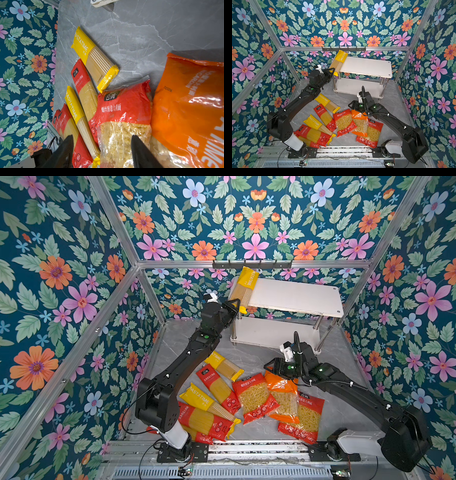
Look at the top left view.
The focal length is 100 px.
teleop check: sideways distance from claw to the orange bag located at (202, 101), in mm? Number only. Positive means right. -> 132
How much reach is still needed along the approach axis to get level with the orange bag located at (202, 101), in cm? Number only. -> 4.4
